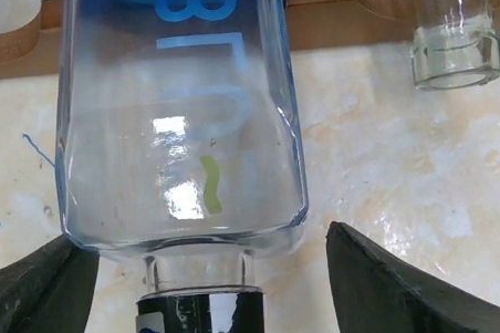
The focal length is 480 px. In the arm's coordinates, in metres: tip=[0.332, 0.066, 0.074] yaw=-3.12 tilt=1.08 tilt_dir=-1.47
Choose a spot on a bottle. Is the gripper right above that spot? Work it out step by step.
Bottle: at (181, 183)
Spot straight below the gripper: (213, 232)
Gap right in the picture ≈ -0.001 m
Gap up in the picture ≈ 0.008 m
Picture right, in the arm's axes = (cos(yaw), sin(yaw)) = (cos(-3.12), sin(-3.12)) = (-1.000, -0.022)
Picture up, in the arm's axes = (-sin(yaw), cos(yaw)) = (0.022, -1.000)
Move = gap right × picture right + gap up × picture up = -0.001 × (-1.000, -0.022) + 0.008 × (0.022, -1.000) = (0.001, -0.008) m
New position = tip + move = (0.332, 0.066) + (0.001, -0.008) = (0.333, 0.058) m
Distance to move = √(0.001² + (-0.008)²) = 0.008 m
Lined up (within 0.02 m)? 0.008 < 0.02, so yes
